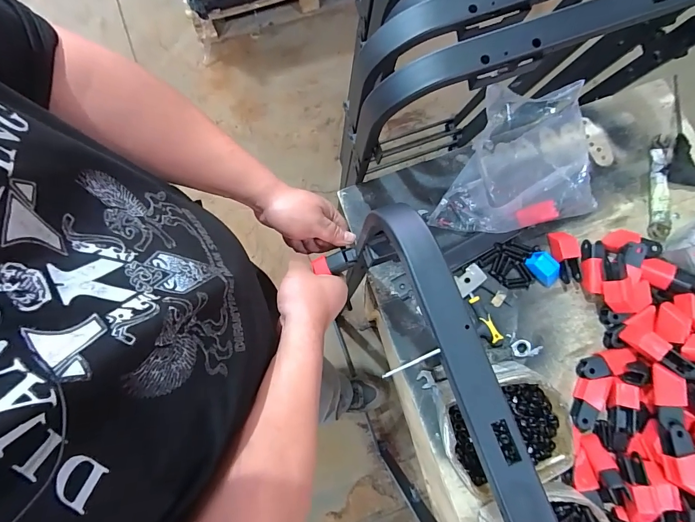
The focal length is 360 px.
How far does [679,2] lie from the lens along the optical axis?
1.119ft

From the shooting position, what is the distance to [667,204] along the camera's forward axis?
59.6 centimetres

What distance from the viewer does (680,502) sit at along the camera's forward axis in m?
0.482

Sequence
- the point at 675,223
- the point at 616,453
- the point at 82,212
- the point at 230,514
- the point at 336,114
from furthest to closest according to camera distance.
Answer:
1. the point at 336,114
2. the point at 675,223
3. the point at 616,453
4. the point at 230,514
5. the point at 82,212

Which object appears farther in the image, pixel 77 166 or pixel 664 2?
pixel 664 2

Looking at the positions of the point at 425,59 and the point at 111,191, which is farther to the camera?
the point at 425,59

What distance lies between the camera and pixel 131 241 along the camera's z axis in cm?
25.9

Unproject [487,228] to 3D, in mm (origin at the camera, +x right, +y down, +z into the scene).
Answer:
(229, -54, 587)

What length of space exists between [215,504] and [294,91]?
1.603 metres

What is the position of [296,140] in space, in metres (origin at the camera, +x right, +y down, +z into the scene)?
(-0.216, -0.506, 1.511)

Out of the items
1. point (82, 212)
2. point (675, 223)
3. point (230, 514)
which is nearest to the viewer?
point (82, 212)

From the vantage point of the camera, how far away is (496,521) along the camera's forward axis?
492 mm

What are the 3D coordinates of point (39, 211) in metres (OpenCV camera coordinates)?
(-0.180, -0.029, 0.209)

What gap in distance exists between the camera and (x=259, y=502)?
27.2 cm

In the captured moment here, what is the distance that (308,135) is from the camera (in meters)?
1.515

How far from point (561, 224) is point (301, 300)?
0.471 m

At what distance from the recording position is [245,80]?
61.74 inches

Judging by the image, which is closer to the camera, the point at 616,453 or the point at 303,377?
the point at 303,377

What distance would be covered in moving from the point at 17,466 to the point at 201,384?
116 mm

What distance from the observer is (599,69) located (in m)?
0.662

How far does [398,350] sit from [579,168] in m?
0.398

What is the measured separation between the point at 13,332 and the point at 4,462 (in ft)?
0.189

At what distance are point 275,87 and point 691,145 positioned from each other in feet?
4.715
